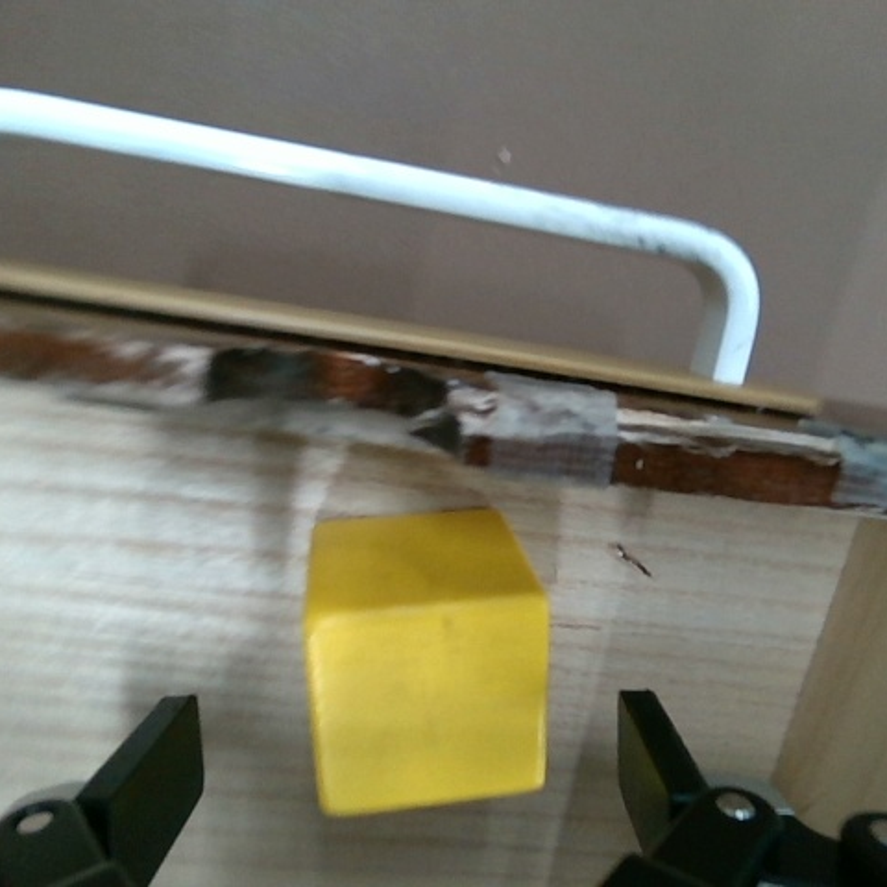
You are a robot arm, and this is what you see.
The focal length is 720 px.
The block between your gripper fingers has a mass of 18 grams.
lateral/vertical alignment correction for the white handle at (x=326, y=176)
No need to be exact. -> left: 0.01 m / up: 0.11 m
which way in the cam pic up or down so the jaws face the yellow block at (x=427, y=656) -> up
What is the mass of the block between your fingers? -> 18 grams
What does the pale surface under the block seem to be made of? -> Light-coloured wood
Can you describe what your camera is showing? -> A yellow block sits on a pale wood-grain surface between two black gripper fingers, with a worn brown edge and a white handle on a brownish panel beyond it.
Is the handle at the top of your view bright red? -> No, the handle is white.
